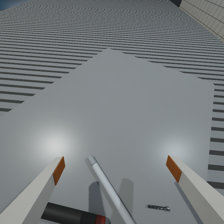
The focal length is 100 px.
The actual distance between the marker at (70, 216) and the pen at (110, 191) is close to 1.9 in.
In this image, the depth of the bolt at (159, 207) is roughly 5.0 in.
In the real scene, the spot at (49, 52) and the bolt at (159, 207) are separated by 18.7 in, point to point.
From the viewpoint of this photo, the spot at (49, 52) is 13.9 in away.
